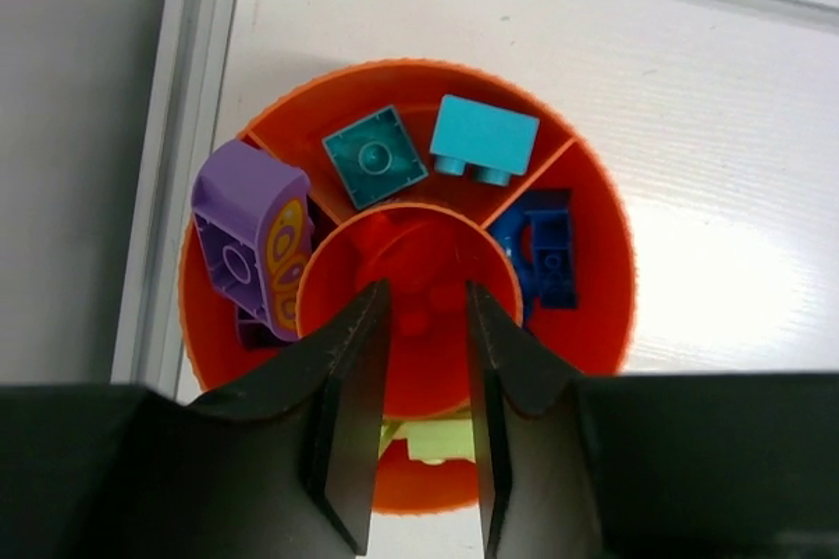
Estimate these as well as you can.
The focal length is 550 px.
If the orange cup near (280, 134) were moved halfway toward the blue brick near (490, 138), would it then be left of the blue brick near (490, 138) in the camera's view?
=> Yes.
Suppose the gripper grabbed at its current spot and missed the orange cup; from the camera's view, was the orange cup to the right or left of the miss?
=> Left.
